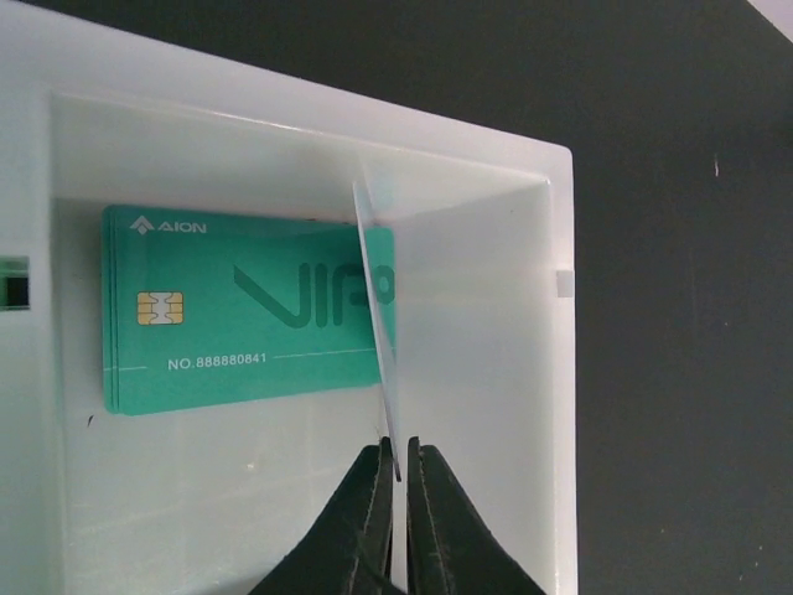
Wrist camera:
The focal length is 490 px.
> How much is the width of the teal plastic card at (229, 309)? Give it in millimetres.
Around 53mm, I'd say.
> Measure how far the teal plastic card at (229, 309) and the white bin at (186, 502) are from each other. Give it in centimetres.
That's roughly 5.8cm.
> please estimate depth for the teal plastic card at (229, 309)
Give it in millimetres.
138mm from the camera.
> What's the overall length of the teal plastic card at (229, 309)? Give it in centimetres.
Probably 7.8cm.
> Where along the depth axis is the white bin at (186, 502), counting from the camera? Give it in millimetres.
Maybe 141mm.
